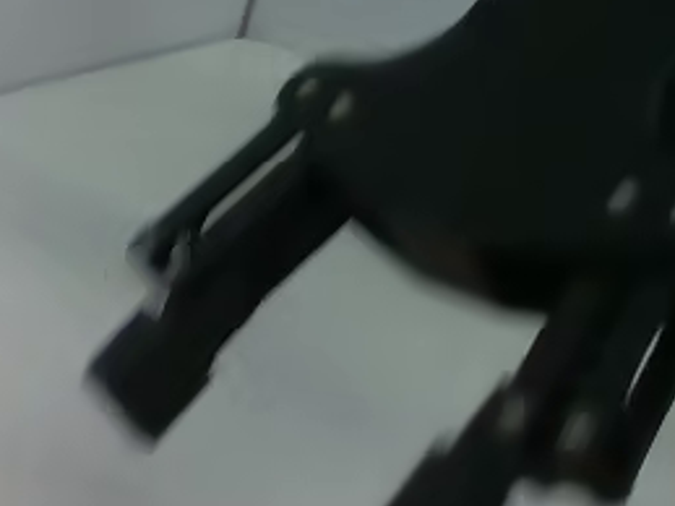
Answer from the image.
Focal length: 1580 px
[request] How far back from the lens is point (56, 74)? Report lengths in inches. Just the number.
[reply] 28.7
[request] Quick one: depth of point (459, 353)? Report lengths in inches. Just the number.
[reply] 23.4
[request] What's the spatial distance between point (637, 243) and point (61, 389)? Report lengths in inches. Just the number.
[reply] 10.7
[request] Could you estimate how far point (61, 389) is from the camera? Report lengths in inches. Just the number.
[reply] 19.1
